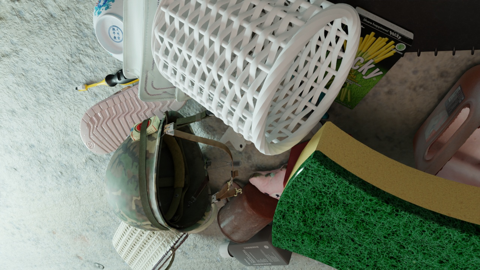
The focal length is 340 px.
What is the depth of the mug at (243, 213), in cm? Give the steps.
Edge pixels: (226, 237), (270, 196)
Physical size ≈ 12.4 cm
Size in pixels = √((270 - 226)² + (237 - 196)²) = 60 px
Depth = focal length · physical size / size in pixels = 340 · 12.4 / 60 = 70.3 cm
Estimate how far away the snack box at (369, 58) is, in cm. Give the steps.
Edge pixels: (385, 19), (345, 106)
Physical size ≈ 13.6 cm
Size in pixels = √((385 - 345)² + (106 - 19)²) = 96 px
Depth = focal length · physical size / size in pixels = 340 · 13.6 / 96 = 48.2 cm
